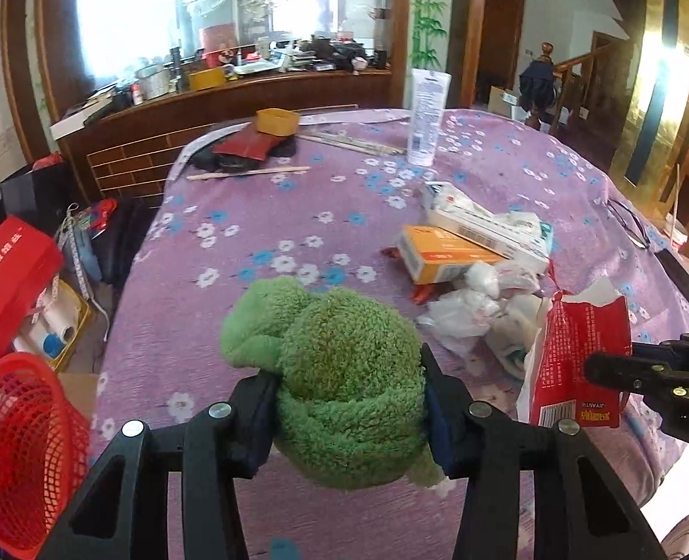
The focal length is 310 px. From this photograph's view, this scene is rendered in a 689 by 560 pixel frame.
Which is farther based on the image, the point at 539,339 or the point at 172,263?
the point at 172,263

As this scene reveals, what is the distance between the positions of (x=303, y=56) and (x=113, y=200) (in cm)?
76.1

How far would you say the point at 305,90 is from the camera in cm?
75.1

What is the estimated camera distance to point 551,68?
72.28 inches

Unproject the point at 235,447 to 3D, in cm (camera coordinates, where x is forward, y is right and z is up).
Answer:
(6.6, -2.8, -4.2)

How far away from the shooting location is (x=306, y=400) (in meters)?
0.089

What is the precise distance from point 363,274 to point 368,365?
207 millimetres

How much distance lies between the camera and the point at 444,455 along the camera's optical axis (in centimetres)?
6.7

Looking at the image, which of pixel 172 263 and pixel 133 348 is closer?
pixel 133 348

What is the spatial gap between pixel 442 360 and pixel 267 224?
0.804 feet

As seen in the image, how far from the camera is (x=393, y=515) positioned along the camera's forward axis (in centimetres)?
14.7

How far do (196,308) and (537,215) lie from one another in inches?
17.61

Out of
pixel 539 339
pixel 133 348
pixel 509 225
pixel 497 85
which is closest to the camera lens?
pixel 539 339

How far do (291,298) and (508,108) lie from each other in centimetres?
372.8

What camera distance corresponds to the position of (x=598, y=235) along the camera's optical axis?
0.349 meters

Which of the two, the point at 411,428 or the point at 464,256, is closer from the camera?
the point at 411,428

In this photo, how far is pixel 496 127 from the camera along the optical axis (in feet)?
2.157

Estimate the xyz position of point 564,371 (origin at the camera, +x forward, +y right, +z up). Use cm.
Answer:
(13.4, 12.3, -5.3)

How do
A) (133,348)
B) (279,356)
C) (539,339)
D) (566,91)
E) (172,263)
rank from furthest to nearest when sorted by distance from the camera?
(566,91) → (172,263) → (133,348) → (539,339) → (279,356)

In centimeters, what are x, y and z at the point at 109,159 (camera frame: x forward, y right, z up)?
(77.1, -82.1, 40.9)

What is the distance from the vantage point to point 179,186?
16.34 inches

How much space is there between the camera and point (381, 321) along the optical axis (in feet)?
0.336

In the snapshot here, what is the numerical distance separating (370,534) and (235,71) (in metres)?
1.023
